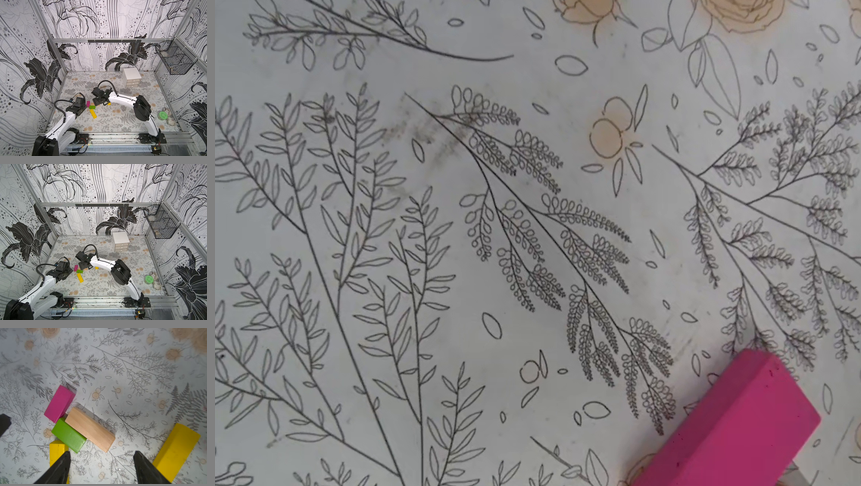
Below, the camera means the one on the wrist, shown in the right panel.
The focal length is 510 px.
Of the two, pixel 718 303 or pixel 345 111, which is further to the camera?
pixel 718 303

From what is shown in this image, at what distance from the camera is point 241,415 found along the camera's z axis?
0.119 meters

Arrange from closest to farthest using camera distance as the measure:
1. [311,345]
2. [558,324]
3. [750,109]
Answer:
1. [311,345]
2. [558,324]
3. [750,109]

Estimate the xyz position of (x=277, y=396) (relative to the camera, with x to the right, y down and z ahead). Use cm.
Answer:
(-6.4, 3.6, 12.2)

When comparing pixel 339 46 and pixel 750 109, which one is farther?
pixel 750 109

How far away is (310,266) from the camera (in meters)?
0.128

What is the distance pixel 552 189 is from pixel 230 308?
0.087 metres

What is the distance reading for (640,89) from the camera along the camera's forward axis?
0.161m

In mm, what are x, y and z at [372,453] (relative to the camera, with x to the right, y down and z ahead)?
(-43, 52, 127)

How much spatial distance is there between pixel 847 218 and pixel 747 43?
0.067m

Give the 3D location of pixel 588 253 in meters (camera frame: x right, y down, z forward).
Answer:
(0.015, 0.004, 0.151)

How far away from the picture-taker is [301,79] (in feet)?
0.431

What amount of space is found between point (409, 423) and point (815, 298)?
140 mm

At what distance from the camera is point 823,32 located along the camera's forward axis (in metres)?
0.185

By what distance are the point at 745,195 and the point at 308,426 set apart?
0.477 feet

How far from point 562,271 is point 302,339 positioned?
2.80 inches

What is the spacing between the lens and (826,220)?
180 mm

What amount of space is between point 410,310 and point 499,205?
3.6 centimetres

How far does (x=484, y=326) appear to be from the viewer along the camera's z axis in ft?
0.458

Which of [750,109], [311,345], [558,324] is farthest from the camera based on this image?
[750,109]

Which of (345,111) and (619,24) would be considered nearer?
(345,111)

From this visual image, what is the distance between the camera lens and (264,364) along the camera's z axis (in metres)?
0.122

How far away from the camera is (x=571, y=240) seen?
150mm
